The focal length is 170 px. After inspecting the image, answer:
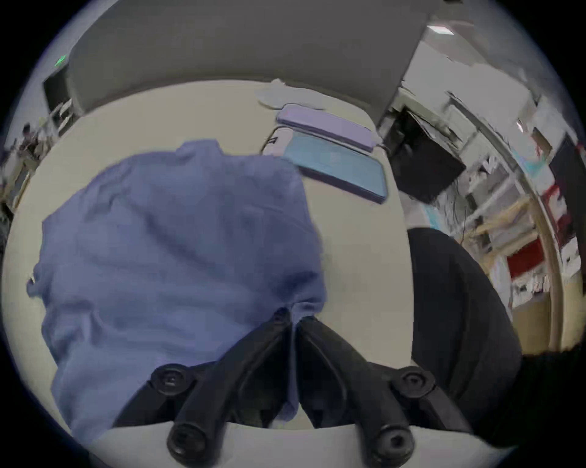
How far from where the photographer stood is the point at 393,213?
8.27 inches
